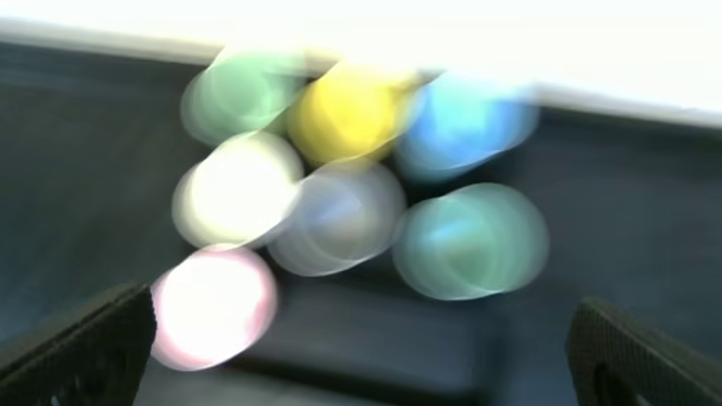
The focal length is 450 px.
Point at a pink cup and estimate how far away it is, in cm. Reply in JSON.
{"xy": [212, 303], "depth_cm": 30.9}
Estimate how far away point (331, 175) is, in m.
0.34
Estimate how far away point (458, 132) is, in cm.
33.9
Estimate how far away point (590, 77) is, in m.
0.36
